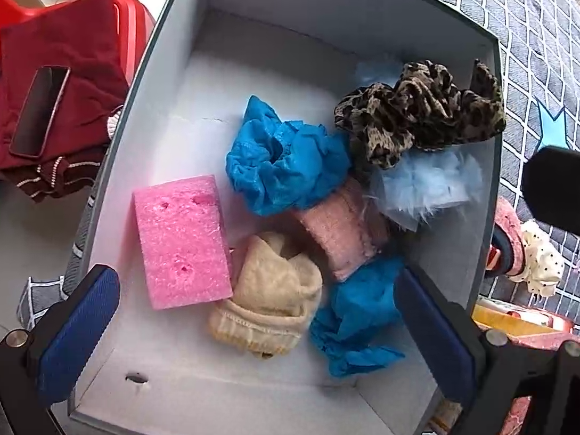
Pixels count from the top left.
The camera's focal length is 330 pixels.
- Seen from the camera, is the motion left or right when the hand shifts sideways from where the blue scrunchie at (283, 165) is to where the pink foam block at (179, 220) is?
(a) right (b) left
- (b) left
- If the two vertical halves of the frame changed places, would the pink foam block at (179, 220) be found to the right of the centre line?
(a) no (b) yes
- (b) yes
